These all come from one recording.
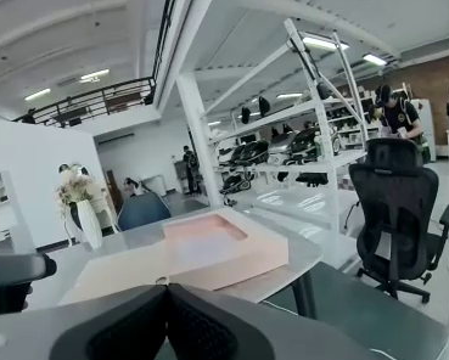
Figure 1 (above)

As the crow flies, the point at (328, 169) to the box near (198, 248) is 1.07 m.
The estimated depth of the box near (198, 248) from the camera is 0.47 m.
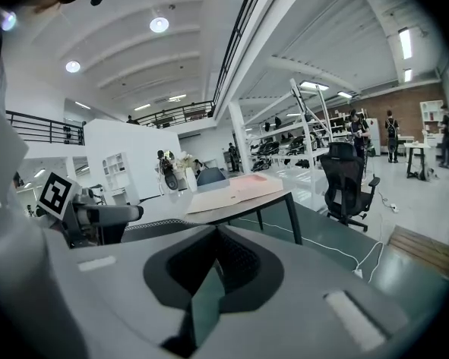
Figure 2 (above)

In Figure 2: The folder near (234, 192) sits 0.72 m from the camera.
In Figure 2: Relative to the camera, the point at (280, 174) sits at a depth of 2.17 m.
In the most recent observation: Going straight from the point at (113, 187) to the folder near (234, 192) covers 4.62 m.
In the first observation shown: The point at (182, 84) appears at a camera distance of 2.74 m.
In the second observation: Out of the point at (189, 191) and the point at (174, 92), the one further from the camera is the point at (174, 92).
